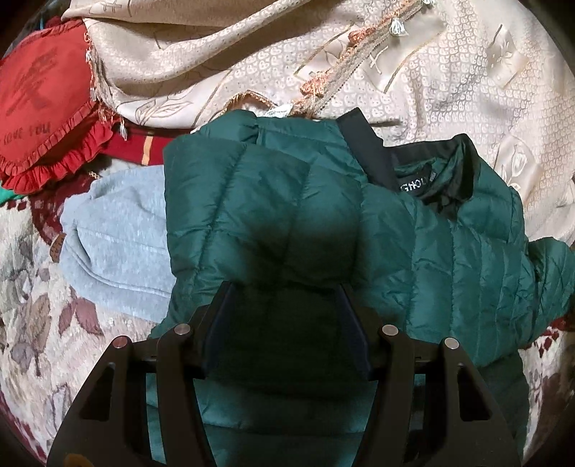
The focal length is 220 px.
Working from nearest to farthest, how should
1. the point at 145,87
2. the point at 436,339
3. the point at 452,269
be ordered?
the point at 436,339, the point at 452,269, the point at 145,87

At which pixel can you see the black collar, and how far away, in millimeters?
(445,172), 177 millimeters

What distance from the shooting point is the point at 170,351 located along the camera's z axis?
6.1 centimetres

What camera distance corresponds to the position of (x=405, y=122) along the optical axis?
7.78 inches

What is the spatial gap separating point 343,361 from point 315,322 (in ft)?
0.093

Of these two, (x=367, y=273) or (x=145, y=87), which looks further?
(x=145, y=87)

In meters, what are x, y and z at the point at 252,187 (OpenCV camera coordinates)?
(-0.022, -0.033, 0.147)

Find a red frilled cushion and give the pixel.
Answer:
[39, 118]

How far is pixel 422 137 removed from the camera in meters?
0.204

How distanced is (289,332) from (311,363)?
0.85 inches

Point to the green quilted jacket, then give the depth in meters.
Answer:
(294, 202), 0.147 meters

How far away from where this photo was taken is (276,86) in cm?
19.6

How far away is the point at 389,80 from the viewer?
0.188 meters

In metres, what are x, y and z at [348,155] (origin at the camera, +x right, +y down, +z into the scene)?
(0.056, -0.071, 0.182)

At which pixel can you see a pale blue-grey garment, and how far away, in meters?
(115, 232), 0.176 meters

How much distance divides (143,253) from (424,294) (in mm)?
243

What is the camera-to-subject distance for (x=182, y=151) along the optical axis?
0.162 metres

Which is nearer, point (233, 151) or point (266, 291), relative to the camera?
point (266, 291)

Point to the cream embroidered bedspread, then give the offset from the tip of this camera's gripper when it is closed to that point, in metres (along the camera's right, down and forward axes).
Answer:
[449, 89], offset (0.205, -0.218, 0.041)

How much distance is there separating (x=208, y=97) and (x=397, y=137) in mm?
217

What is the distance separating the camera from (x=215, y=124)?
0.166 meters

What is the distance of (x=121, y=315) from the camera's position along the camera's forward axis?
5.94 inches

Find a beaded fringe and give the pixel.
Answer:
(359, 47)
